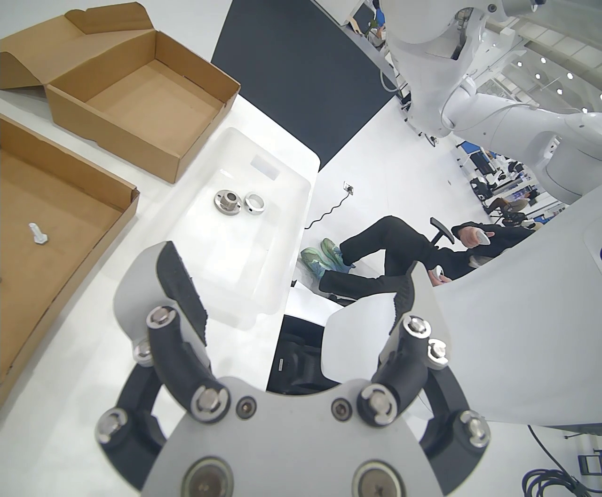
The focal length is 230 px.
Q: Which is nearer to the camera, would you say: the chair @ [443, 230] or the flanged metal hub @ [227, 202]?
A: the flanged metal hub
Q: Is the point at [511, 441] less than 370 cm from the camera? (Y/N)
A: Y
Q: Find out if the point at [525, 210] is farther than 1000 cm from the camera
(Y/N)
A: N
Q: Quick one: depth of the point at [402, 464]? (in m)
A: 0.05 m
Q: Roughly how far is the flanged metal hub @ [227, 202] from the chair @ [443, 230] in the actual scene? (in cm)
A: 146 cm
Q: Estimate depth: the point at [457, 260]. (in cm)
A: 114 cm
